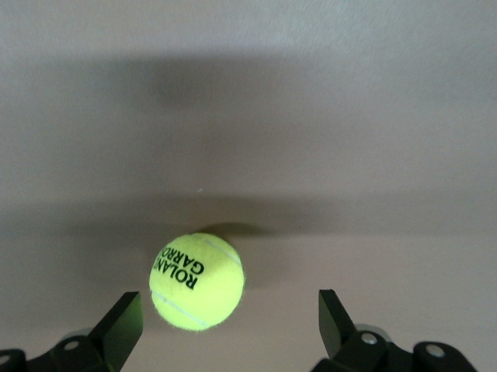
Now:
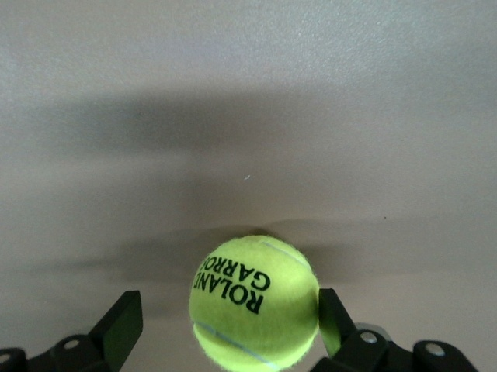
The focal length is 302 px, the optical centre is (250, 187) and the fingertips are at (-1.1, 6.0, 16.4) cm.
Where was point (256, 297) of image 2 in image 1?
[193, 279]
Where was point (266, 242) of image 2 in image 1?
[207, 240]
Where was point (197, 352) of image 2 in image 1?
[153, 311]
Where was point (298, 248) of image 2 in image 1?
[233, 244]
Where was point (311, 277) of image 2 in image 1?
[237, 268]
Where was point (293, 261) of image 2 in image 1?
[223, 255]
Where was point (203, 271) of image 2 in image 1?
[161, 257]
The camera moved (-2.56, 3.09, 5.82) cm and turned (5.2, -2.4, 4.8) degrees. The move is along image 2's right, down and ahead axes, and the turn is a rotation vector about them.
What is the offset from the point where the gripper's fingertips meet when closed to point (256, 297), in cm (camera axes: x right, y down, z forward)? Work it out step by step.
Same point in image 1: (193, 279)
Lens distortion: small
With the camera's turn undone = (193, 279) rotated by (-5.2, 2.4, -4.8) degrees = (214, 313)
Parallax in x = 214 - 256 = -42 px
Pixels from centre = 214 - 250 = -36 px
Depth = (focal length * move right - pixels from centre * move ahead) / parallax = (302 * (-2.56) - (-36) * 5.82) / (-42) = (-773.12 - (-209.52)) / (-42) = -563.6 / (-42) = 13.4 cm
Right of the camera = (x - centre x) * depth / focal length = (256 - 250) * 13.4 / 302 = 0.3 cm
Down from the camera = (y - centre y) * depth / focal length = (297 - 187) * 13.4 / 302 = 4.9 cm
From the fingertips = (right, down, depth) - fingertips = (0.3, 4.9, 13.4) - (-1.1, 6.0, 16.4) = (1.4, -1.1, -3.0) cm
Is that point where the fingertips would close? maybe
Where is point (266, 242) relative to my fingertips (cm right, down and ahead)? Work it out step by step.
Same point in image 1: (207, 240)
Lens distortion: small
With the camera's turn undone = (207, 240) rotated by (-5.2, 2.4, -4.8) degrees = (225, 271)
Parallax in x = 225 - 266 = -41 px
Pixels from centre = 225 - 250 = -25 px
Depth = (focal length * move right - pixels from centre * move ahead) / parallax = (302 * (-2.56) - (-25) * 5.82) / (-41) = (-773.12 - (-145.5)) / (-41) = -627.62 / (-41) = 15.3 cm
Right of the camera = (x - centre x) * depth / focal length = (266 - 250) * 15.3 / 302 = 0.8 cm
Down from the camera = (y - centre y) * depth / focal length = (242 - 187) * 15.3 / 302 = 2.8 cm
From the fingertips = (right, down, depth) - fingertips = (0.8, 2.8, 15.3) - (-1.1, 6.0, 16.4) = (1.9, -3.2, -1.1) cm
Is that point where the fingertips would close? no
